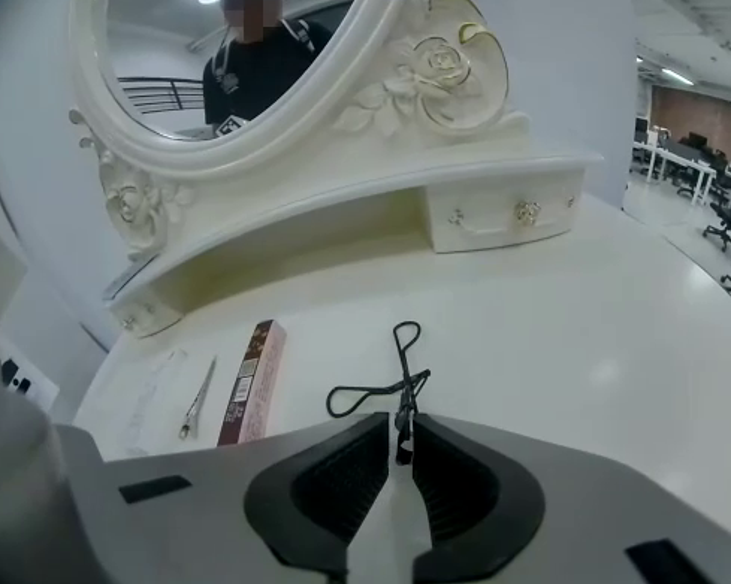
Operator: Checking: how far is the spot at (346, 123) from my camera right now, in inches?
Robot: 9.6in
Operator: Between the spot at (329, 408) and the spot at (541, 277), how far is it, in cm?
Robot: 19.6cm
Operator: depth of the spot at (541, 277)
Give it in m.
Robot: 0.157m
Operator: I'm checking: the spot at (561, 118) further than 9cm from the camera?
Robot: yep
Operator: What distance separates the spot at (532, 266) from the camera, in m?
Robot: 0.170m
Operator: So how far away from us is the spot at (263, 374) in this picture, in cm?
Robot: 15.9cm
